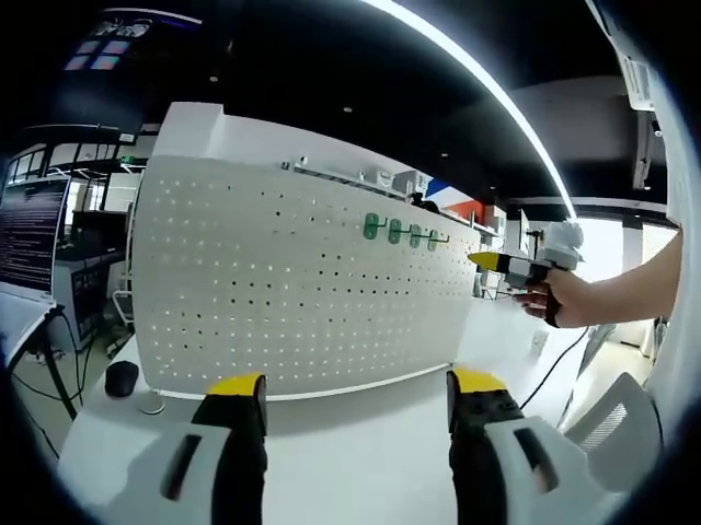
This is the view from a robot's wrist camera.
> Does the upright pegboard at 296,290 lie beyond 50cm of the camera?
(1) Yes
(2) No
2
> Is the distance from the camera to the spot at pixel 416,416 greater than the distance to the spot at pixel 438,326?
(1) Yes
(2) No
2
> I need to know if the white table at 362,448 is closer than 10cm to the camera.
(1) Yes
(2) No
2
